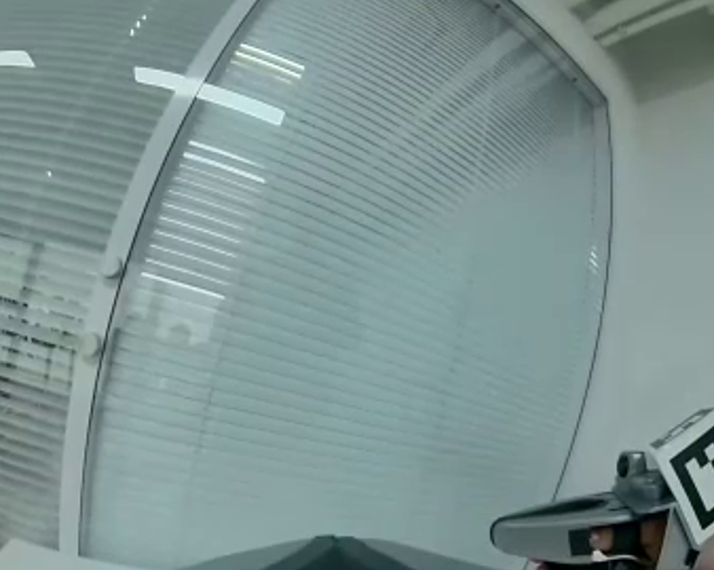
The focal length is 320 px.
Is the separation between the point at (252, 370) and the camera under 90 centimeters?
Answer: yes
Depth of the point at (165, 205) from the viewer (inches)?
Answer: 17.0 inches
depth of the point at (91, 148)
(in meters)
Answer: 0.392 meters
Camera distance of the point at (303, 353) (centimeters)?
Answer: 47.8 centimeters
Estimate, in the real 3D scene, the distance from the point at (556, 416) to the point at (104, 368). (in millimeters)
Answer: 972 millimeters
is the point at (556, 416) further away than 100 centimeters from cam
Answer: no
